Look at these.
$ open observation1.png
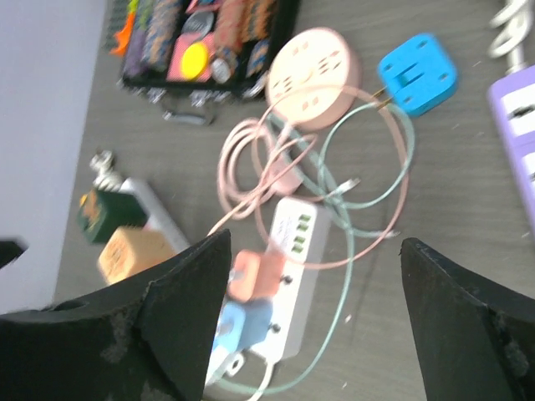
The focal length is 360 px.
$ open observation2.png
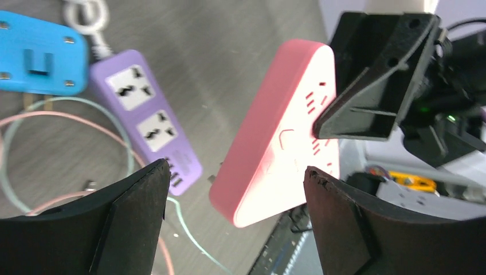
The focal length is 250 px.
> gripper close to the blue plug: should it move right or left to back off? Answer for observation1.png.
left
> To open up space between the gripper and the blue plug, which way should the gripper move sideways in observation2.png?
right
